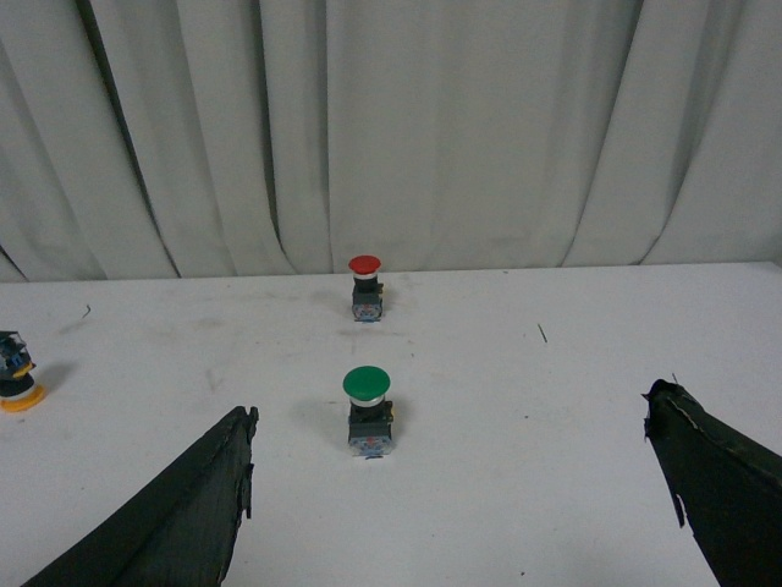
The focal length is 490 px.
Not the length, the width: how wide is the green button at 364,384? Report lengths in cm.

About 3.6 cm.

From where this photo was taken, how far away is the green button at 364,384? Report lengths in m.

It's 0.387 m away.

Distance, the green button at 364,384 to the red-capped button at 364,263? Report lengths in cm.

The distance is about 21.7 cm.

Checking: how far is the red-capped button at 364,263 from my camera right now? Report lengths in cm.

Its depth is about 57.4 cm.

